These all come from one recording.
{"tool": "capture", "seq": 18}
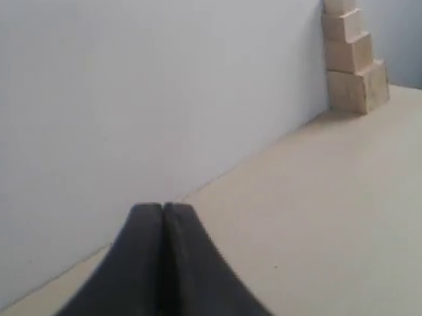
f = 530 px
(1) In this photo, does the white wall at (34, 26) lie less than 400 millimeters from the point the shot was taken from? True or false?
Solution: False.
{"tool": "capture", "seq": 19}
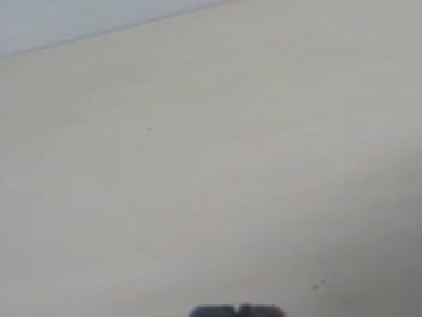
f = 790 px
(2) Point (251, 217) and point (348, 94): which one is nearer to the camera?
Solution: Point (251, 217).
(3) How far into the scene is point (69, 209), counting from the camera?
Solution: ~475 millimeters.
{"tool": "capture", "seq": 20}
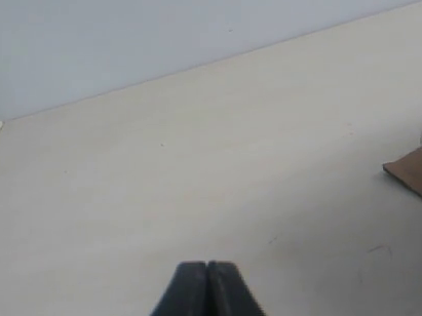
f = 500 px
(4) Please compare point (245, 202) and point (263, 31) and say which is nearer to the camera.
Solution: Point (245, 202).
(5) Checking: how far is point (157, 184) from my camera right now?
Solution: ~468 millimeters.
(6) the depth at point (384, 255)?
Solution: ~327 millimeters.
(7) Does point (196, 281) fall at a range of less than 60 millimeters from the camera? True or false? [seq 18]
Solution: False.
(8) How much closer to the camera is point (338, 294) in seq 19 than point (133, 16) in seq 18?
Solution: 332 millimeters.
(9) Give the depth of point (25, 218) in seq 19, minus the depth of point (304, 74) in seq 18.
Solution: -508 millimeters.
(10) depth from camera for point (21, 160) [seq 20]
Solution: ~592 millimeters.
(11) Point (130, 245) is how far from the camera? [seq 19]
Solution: ~431 millimeters.
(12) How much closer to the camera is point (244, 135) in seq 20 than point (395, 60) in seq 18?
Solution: 683 millimeters.
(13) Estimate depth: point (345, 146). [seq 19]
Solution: ~450 millimeters.
